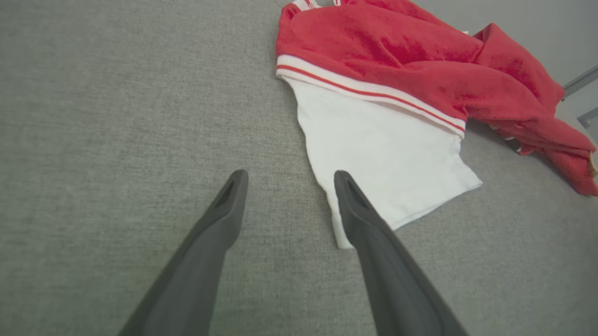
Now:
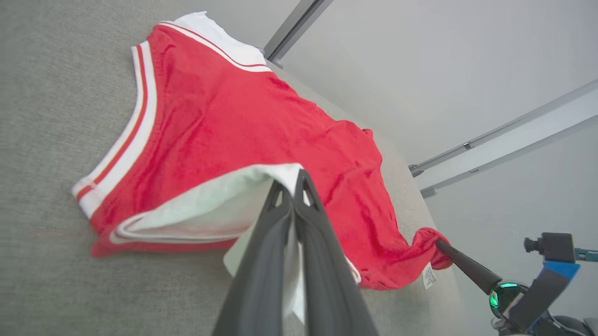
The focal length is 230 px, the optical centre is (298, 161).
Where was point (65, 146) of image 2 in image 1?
[134, 85]
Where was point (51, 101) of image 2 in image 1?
[115, 45]
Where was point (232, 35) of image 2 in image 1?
out of view
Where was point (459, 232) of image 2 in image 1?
out of view
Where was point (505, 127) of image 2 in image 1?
out of view
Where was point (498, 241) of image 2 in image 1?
out of view
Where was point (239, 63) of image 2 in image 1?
out of view
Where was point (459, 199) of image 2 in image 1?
out of view
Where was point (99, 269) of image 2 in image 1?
[188, 215]
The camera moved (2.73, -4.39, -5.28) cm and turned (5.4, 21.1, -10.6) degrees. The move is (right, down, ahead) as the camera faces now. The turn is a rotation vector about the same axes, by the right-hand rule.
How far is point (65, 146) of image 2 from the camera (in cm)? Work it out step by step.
Same point in image 1: (134, 85)
Lens distortion: too large to triangulate
Depth ≈ 14.5 cm
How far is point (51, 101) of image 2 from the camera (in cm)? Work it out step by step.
Same point in image 1: (115, 45)
Lens distortion: too large to triangulate
Depth ≈ 15.1 cm
